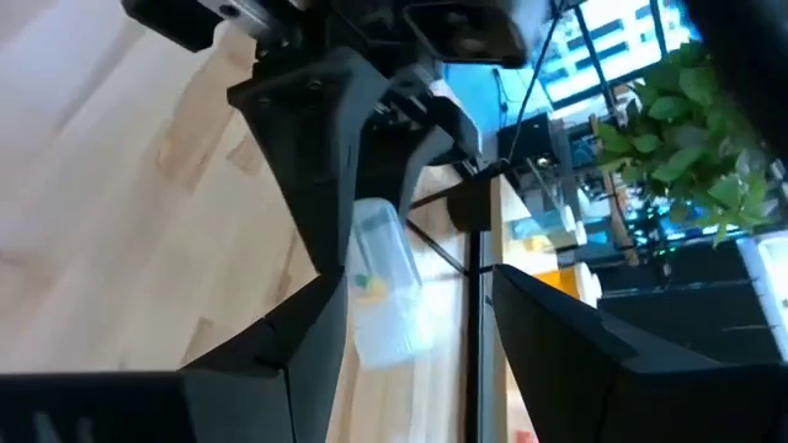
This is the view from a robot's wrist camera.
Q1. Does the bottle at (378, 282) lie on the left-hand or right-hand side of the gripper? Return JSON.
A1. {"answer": "left"}

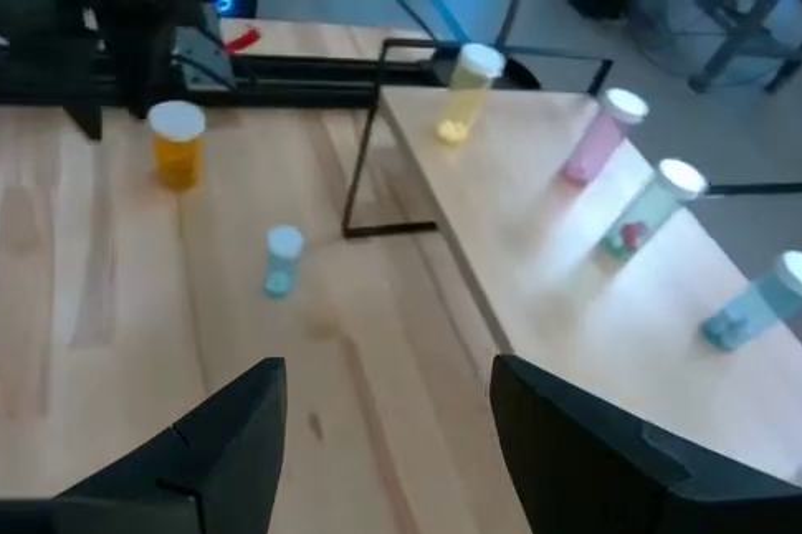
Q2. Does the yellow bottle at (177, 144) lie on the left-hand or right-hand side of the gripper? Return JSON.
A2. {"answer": "left"}

